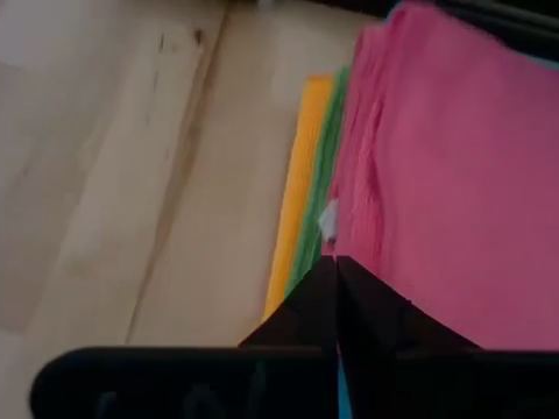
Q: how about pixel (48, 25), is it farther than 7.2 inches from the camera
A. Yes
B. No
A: A.
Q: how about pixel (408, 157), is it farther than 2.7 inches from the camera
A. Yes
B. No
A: A.
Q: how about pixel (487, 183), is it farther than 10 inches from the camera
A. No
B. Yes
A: A.
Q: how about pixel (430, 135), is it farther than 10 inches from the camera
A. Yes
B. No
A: B.
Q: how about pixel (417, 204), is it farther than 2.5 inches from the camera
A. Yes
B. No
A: A.
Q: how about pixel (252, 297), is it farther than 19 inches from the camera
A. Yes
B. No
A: B.
